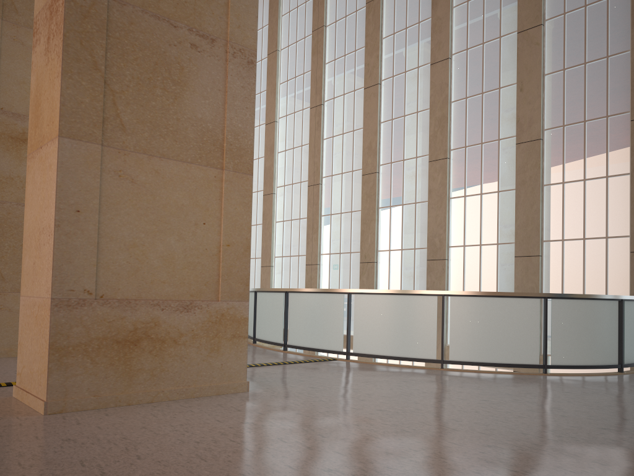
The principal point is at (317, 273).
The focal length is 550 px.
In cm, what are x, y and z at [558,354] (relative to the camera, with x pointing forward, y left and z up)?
(1194, -527, -175)

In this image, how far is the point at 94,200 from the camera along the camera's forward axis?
7291mm

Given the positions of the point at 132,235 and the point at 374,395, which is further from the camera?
the point at 374,395

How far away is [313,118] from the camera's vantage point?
79.8ft

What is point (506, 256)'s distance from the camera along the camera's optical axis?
17228 mm

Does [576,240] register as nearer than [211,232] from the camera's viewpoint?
No

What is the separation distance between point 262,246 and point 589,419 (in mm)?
20612

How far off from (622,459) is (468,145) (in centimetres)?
1439

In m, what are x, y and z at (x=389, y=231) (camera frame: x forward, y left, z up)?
(20.90, -2.75, 1.62)

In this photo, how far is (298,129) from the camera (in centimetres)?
2528

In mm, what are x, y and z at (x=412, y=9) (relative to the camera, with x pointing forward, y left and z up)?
(20537, -3586, 9899)

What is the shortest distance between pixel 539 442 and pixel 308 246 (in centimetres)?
1852

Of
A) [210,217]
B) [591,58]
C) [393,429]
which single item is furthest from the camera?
[591,58]

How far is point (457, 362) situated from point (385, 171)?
1075cm

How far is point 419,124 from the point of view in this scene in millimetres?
20041

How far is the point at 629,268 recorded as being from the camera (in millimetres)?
14551

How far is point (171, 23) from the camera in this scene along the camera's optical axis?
809 centimetres

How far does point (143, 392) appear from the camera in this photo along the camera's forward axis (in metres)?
7.68

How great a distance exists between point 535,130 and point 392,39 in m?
7.58

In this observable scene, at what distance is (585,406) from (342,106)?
17634 mm

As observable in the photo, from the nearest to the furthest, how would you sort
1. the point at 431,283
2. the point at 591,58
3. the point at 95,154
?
the point at 95,154 → the point at 591,58 → the point at 431,283

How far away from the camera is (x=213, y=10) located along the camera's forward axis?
28.1 ft

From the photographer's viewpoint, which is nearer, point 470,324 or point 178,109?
point 178,109
